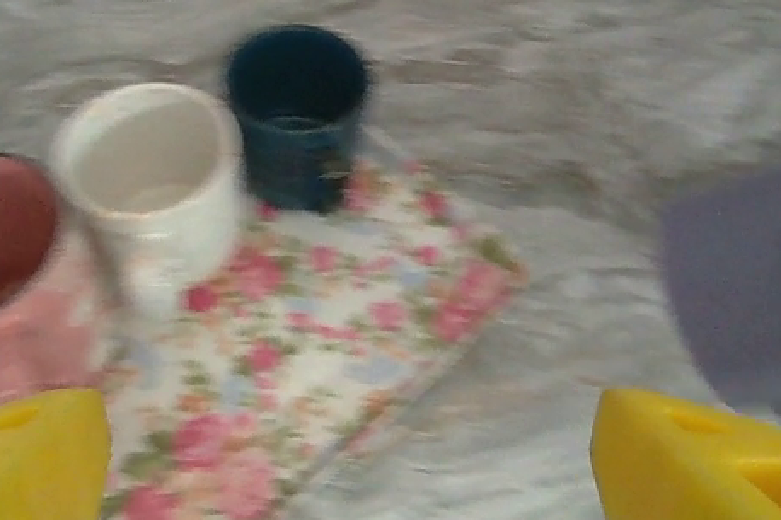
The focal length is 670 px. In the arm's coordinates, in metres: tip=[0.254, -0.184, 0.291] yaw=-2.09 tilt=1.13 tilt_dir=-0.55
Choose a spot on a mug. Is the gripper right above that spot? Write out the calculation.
Mug: at (751, 294)
Where the gripper would land: below the image
Error right in the image ≈ 0.136 m
Error up in the image ≈ 0.076 m
Image right, in the arm's axes = (cos(yaw), sin(yaw)) = (cos(-2.09), sin(-2.09)) = (-0.496, -0.868)
Image up, in the arm's axes = (-sin(yaw), cos(yaw)) = (0.868, -0.496)
Move = error right · image right + error up · image up = 0.136 · (-0.496, -0.868) + 0.076 · (0.868, -0.496) = (-0.001, -0.156) m
Target = tip + move = (0.254, -0.184) + (-0.001, -0.156) = (0.253, -0.340) m
Length of the move = √((-0.001)² + (-0.156)²) = 0.156 m
Lined up (within 0.02 m)? 0.156 ≥ 0.02, so no
